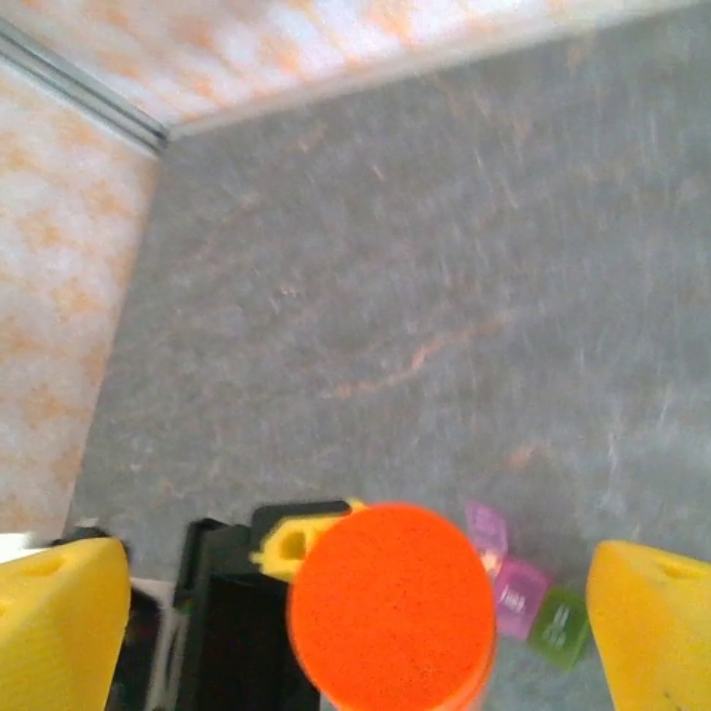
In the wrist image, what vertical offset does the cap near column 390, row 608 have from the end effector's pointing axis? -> Measured in the wrist cam image, the cap near column 390, row 608's vertical distance from the end effector's aim line is 4.4 cm down.
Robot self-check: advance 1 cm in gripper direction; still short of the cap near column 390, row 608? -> yes
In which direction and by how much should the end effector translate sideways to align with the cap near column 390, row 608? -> The lateral shift required before the jaws line up with the cap near column 390, row 608 is 0.7 cm to the right.
